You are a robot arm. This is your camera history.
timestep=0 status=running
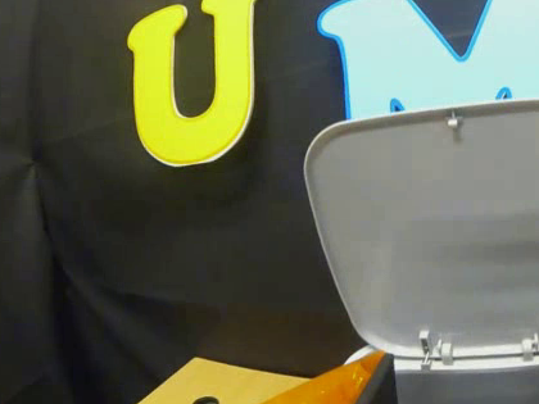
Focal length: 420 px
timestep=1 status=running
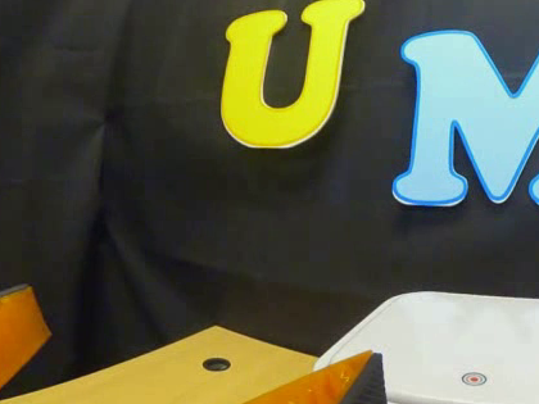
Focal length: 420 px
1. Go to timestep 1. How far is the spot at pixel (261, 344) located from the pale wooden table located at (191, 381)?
8.6 inches
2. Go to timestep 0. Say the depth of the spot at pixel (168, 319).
31.6 inches
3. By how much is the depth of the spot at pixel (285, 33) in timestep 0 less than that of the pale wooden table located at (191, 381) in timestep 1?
6.0 inches
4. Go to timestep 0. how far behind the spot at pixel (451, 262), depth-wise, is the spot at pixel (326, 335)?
15.0 inches
